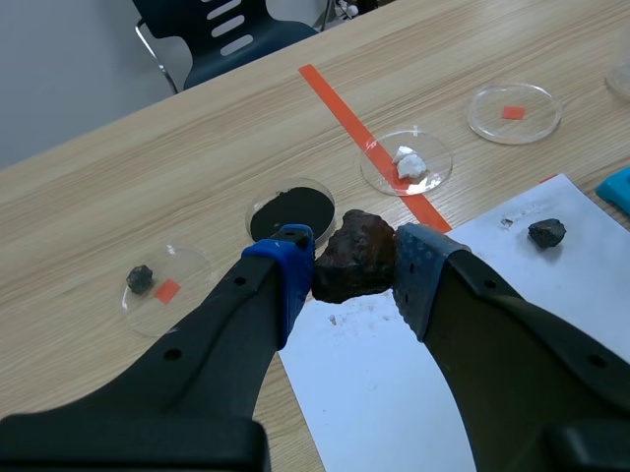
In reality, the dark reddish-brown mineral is 2.8 centimetres wide.
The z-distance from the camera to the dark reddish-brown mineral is 14.3 centimetres.
